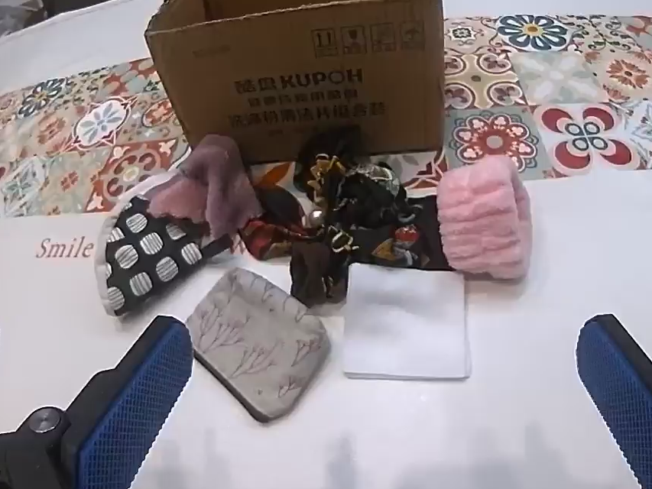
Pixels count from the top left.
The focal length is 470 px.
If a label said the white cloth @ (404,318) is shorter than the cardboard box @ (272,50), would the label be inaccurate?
no
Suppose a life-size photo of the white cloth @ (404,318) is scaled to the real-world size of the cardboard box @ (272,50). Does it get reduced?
no
